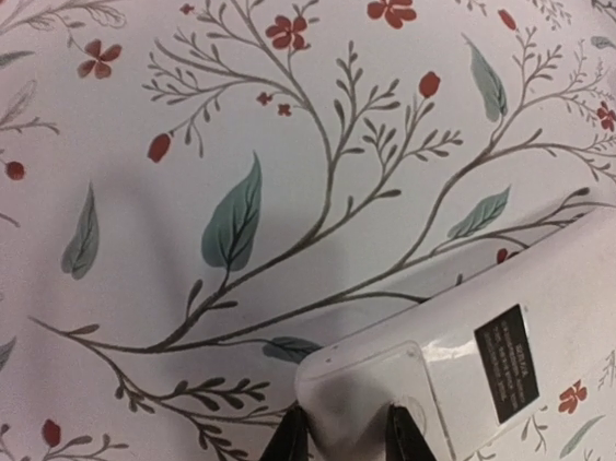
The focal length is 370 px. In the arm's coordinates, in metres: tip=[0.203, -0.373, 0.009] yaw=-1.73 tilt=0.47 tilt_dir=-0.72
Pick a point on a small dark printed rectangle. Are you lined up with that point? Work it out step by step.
Small dark printed rectangle: at (506, 350)
Going straight down, the gripper lands at: (347, 426)
Gap right in the picture ≈ 0.047 m
Gap up in the picture ≈ 0.018 m
Picture right, in the arm's axes = (cos(yaw), sin(yaw)) = (cos(-1.73), sin(-1.73)) = (-0.159, -0.987)
Picture up, in the arm's axes = (-sin(yaw), cos(yaw)) = (0.987, -0.159)
Move = gap right * picture right + gap up * picture up = 0.047 * (-0.159, -0.987) + 0.018 * (0.987, -0.159) = (0.010, -0.049) m
Goal = tip + move = (0.203, -0.373) + (0.010, -0.049) = (0.213, -0.422) m
Length of the move = sqrt(0.010^2 + (-0.049)^2) = 0.050 m
Lined up (within 0.02 m)? 0.050 >= 0.02, so no
